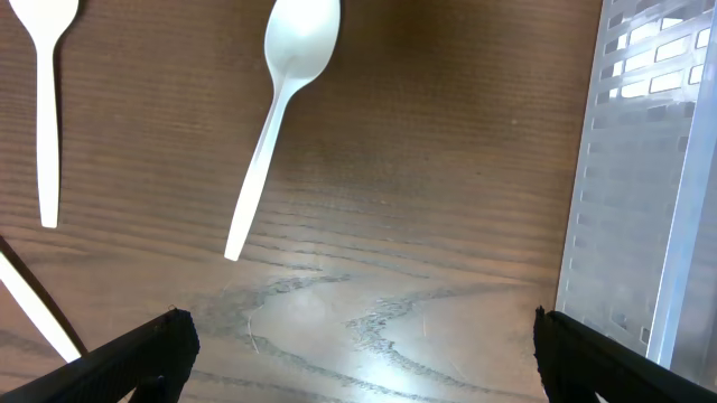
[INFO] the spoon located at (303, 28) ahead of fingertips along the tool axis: 149 millimeters
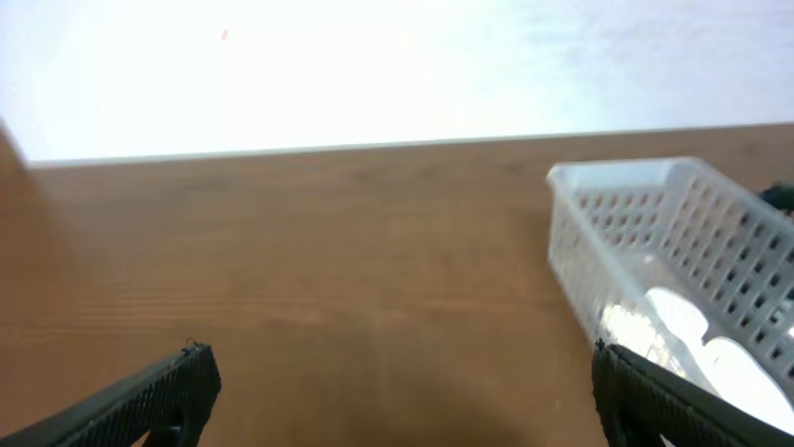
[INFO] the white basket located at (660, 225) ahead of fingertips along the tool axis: 249 millimeters
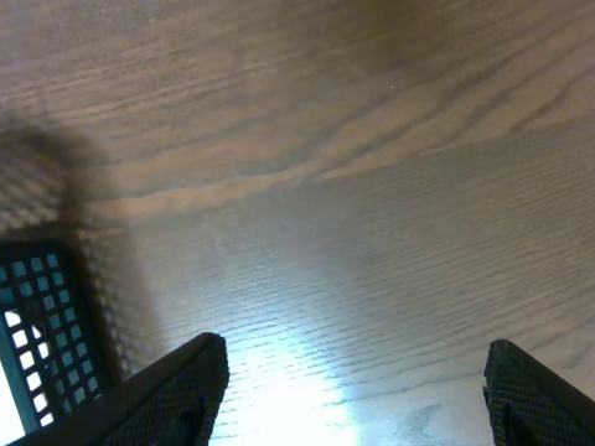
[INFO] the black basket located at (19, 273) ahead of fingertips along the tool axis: 120 millimeters
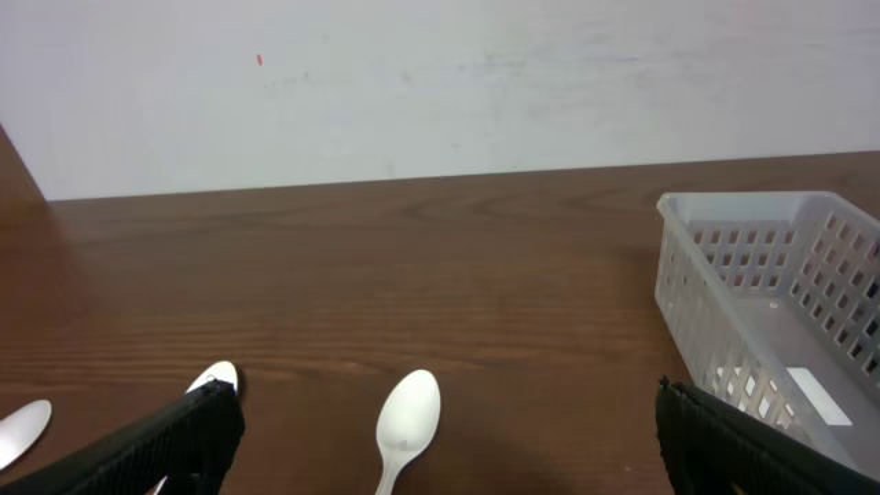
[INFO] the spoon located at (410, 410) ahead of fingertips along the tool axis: 141 millimeters
